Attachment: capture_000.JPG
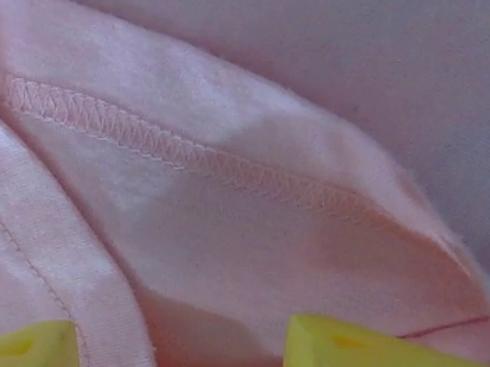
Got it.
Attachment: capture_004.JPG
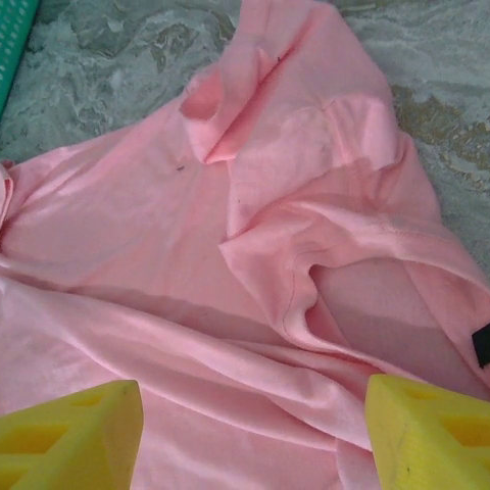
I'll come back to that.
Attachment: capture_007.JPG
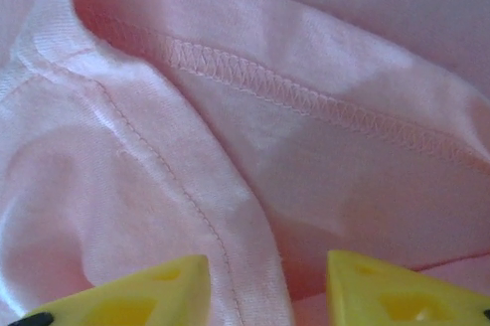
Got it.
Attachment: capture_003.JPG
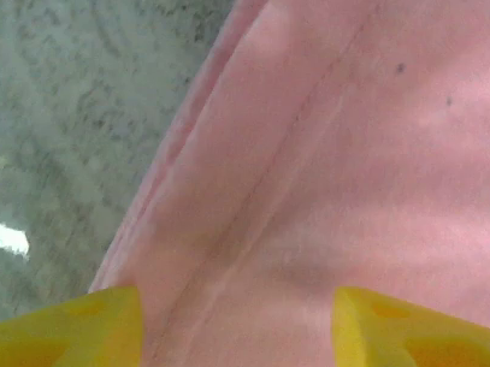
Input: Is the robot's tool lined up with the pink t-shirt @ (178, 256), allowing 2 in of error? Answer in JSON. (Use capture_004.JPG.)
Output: {"value": false}
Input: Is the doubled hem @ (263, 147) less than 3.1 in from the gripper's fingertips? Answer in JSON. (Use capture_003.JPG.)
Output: {"value": true}
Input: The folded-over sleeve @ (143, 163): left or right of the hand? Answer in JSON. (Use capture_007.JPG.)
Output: {"value": "left"}
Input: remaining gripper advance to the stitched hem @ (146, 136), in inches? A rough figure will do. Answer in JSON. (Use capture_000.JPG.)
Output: {"value_in": 1}
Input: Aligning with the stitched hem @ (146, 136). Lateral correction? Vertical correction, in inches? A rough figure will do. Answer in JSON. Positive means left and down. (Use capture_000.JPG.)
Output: {"left_in": 0, "down_in": -1}
